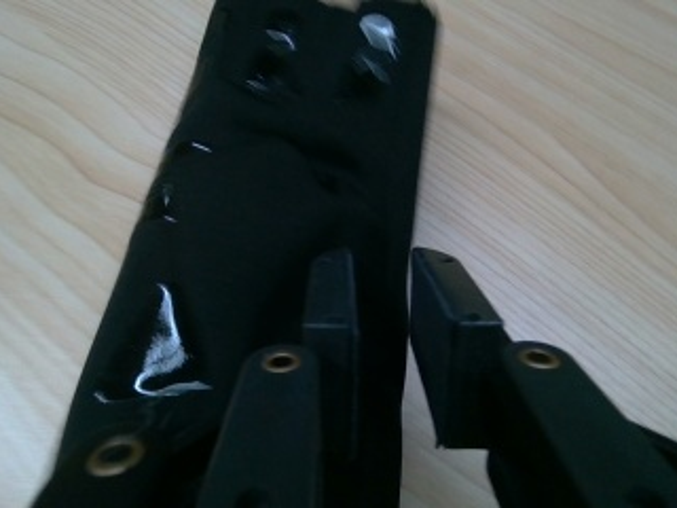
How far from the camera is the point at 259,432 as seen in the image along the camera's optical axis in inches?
2.14

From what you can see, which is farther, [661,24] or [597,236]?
[661,24]

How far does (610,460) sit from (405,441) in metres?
0.075

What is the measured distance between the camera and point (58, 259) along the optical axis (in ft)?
0.478

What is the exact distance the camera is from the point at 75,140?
16.6 cm

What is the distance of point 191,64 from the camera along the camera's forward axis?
0.184 meters

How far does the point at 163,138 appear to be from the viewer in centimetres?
16.8

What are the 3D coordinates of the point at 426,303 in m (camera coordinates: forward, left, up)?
(0.087, -0.017, -0.009)

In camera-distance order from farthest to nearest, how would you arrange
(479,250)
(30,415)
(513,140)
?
1. (513,140)
2. (479,250)
3. (30,415)

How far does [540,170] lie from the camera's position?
0.168m

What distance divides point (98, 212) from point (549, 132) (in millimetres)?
166

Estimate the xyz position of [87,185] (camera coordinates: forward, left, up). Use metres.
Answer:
(0.158, 0.086, 0.024)

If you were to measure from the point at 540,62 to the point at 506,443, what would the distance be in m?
0.178

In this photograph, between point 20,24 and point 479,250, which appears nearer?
point 479,250

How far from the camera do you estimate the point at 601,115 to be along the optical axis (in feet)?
0.594

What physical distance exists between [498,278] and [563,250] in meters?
0.026

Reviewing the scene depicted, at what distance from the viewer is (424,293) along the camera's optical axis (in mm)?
90
